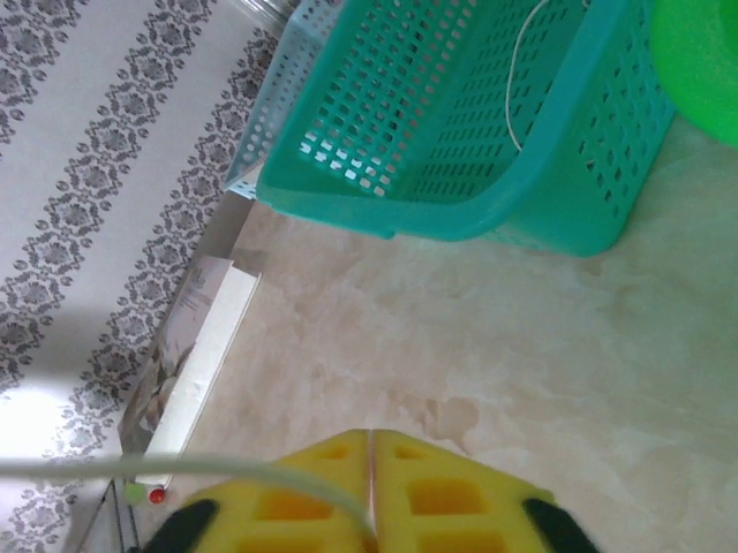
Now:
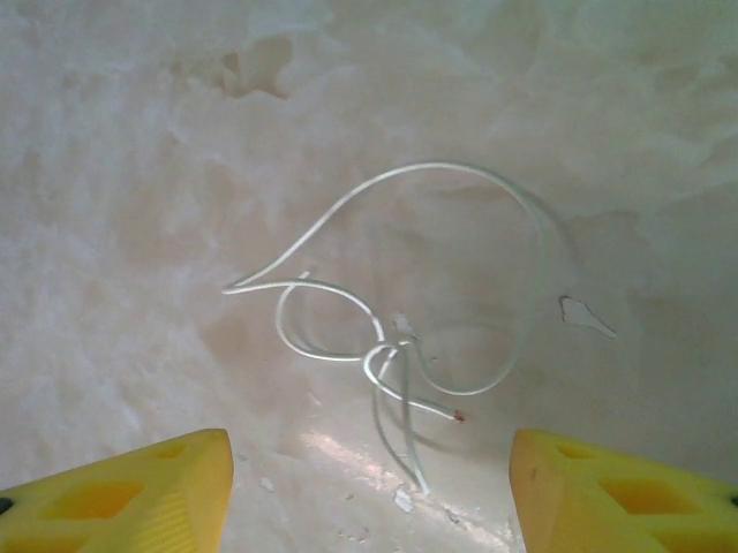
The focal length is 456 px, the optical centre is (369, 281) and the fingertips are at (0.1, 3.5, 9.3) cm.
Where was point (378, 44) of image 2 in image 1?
[546, 440]
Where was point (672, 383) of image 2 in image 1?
out of view
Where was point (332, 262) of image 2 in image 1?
out of view
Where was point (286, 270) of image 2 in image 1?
out of view
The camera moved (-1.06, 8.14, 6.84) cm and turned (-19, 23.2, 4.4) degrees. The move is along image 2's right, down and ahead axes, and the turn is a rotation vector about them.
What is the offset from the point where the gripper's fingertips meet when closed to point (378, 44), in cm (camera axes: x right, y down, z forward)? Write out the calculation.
In image 1: (546, 440)
Lens distortion: small
With the camera's turn undone = (546, 440) rotated by (19, -23.2, -4.4) degrees = (353, 270)
Shift in y = 270 − 44 = 226 px
Pixels from centre = 270 − 281 = -11 px
Depth = (focal length × move down − pixels from centre × move ahead) / shift = (456 × 8.14 − (-11) × 6.84) / 226 = (3711.84 − (-75.24)) / 226 = 3787.08 / 226 = 16.8 cm
Right of the camera = (x − centre x) × depth / focal length = (378 − 369) × 16.8 / 456 = 0.3 cm
Down from the camera = (y − centre y) × depth / focal length = (44 − 281) × 16.8 / 456 = -8.7 cm
Offset = (right, down, depth) − fingertips = (0.3, -8.7, 16.8) − (0.1, 3.5, 9.3) = (0.2, -12.2, 7.5) cm
Would the fingertips close on that exact spot? no
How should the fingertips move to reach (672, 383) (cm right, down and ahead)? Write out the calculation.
In image 1: out of view, so can't triangulate
Depth ≈ 11.2 cm
Right of the camera ≈ 7.6 cm
Down from the camera ≈ 2.5 cm
Offset = (right, down, depth) − fingertips = (7.6, 2.5, 11.2) − (0.1, 3.5, 9.3) = (7.5, -1.0, 1.9) cm
Would the fingertips close on that exact spot? no
